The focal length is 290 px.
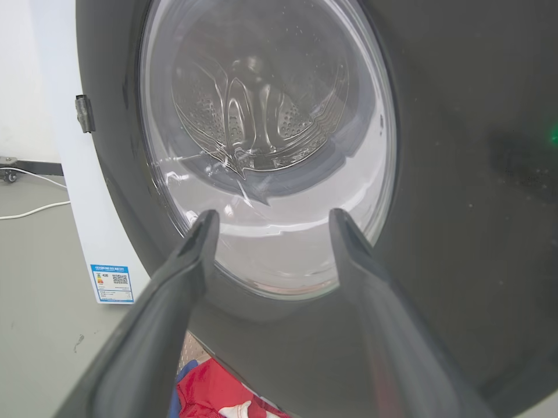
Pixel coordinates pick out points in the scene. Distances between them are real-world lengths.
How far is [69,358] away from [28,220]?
1.726ft

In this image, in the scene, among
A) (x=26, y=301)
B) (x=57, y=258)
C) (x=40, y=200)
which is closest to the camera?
(x=26, y=301)

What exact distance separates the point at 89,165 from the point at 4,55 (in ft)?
2.551

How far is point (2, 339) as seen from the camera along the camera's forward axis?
540mm

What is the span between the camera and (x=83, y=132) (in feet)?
1.208

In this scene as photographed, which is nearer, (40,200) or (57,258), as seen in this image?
(57,258)

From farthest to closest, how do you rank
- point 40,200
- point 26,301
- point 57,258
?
point 40,200, point 57,258, point 26,301

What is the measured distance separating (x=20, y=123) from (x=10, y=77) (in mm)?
156

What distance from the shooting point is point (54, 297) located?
63.7 centimetres

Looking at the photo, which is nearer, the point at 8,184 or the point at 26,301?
the point at 26,301

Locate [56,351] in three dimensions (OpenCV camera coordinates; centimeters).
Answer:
(-43.5, 27.9, 54.1)

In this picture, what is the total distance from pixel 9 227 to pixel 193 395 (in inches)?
30.28

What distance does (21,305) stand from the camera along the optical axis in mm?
607

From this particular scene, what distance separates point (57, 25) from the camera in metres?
0.324

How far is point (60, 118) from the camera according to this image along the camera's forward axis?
0.385 metres

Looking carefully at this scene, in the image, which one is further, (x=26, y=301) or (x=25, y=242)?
(x=25, y=242)

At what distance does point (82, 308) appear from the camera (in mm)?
624

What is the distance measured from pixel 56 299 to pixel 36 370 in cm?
16.8

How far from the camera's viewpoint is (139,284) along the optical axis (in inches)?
22.85

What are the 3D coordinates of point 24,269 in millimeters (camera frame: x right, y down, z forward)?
(-636, 151, 689)

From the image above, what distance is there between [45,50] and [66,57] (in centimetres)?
2.7

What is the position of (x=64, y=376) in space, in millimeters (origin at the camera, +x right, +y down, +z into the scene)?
(-392, 307, 507)

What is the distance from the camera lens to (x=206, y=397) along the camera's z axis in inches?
17.23
